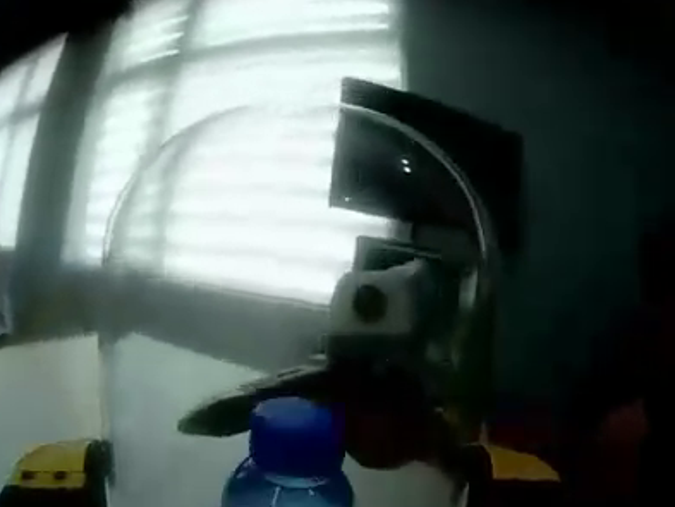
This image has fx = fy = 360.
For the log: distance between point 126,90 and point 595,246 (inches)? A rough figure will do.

around 94in

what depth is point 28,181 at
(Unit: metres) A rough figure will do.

around 1.77m

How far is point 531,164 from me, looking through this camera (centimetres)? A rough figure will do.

around 118cm

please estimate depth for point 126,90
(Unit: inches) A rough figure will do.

around 66in

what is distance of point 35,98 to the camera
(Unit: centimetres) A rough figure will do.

around 190cm

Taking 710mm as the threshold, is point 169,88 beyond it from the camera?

yes

